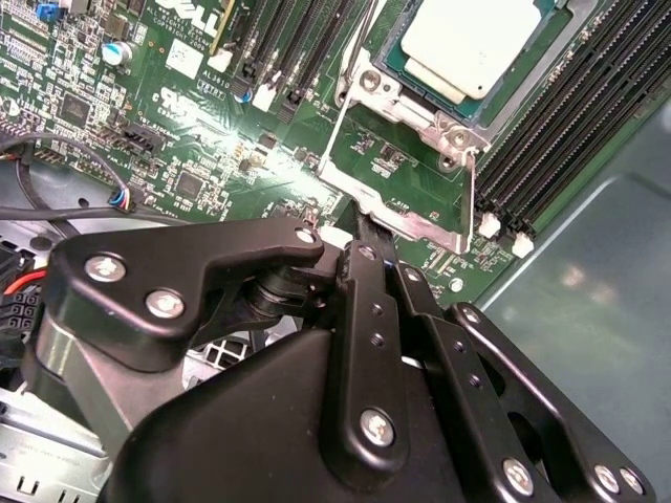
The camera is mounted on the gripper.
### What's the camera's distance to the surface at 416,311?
10.9 cm

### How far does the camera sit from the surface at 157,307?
6.8 cm

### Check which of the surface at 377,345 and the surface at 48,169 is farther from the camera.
the surface at 48,169

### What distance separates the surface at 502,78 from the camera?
16.9 cm

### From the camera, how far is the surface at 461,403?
7.8 cm

